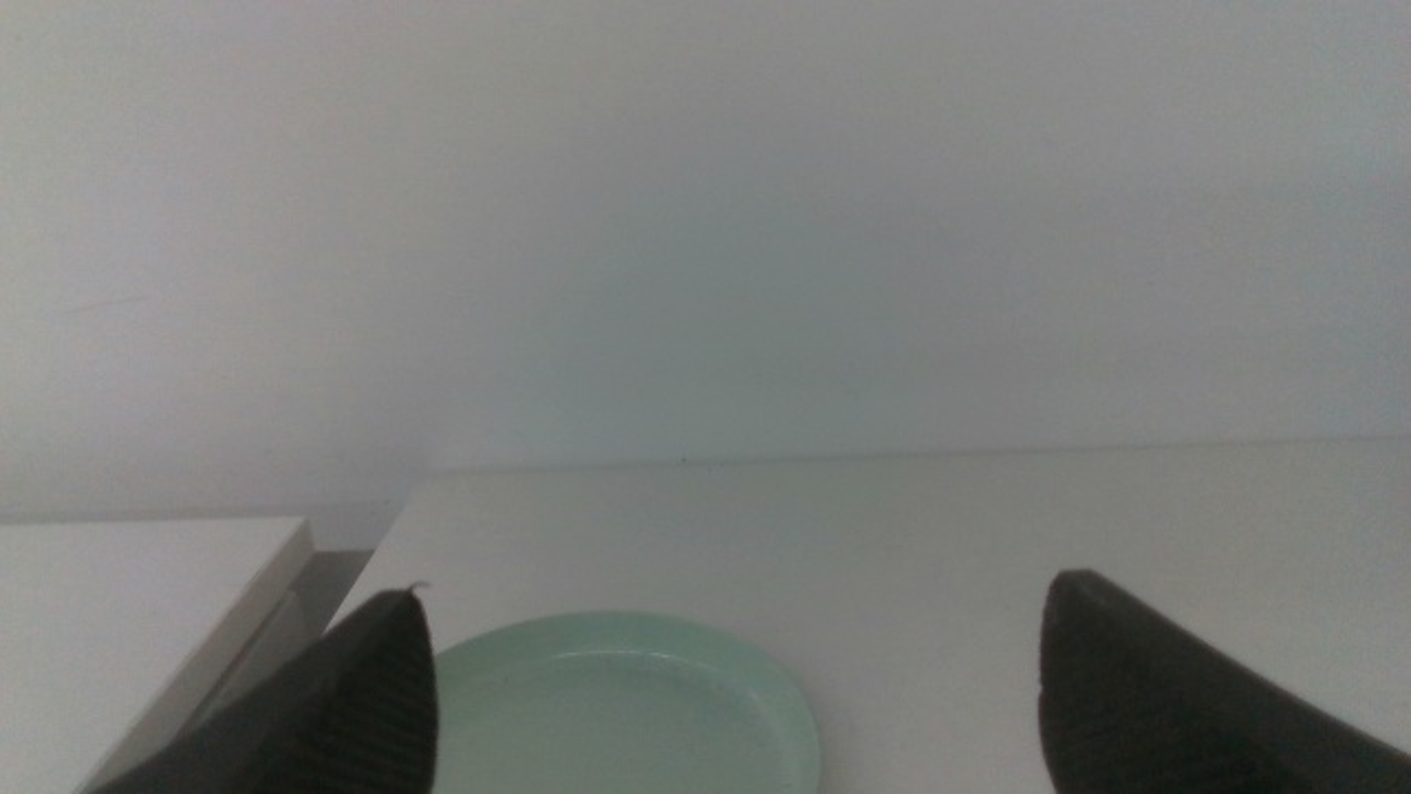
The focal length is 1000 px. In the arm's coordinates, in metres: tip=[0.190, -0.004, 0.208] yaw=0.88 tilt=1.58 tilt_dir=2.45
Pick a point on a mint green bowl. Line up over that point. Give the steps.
Mint green bowl: at (600, 702)
Going straight down, the gripper lands: below the picture
Error right in the picture ≈ -0.054 m
Error up in the picture ≈ 0.250 m
Picture right, in the arm's axes = (cos(yaw), sin(yaw)) = (cos(0.88), sin(0.88)) = (0.637, 0.771)
Picture up, in the arm's axes = (-sin(yaw), cos(yaw)) = (-0.771, 0.637)
Move = error right * picture right + error up * picture up = -0.054 * (0.637, 0.771) + 0.250 * (-0.771, 0.637) = (-0.227, 0.118) m
Goal = tip + move = (0.190, -0.004) + (-0.227, 0.118) = (-0.037, 0.114) m
Length of the move = sqrt((-0.227)^2 + 0.118^2) = 0.256 m
Lined up before the move (within 0.02 m)? 0.256 >= 0.02, so no
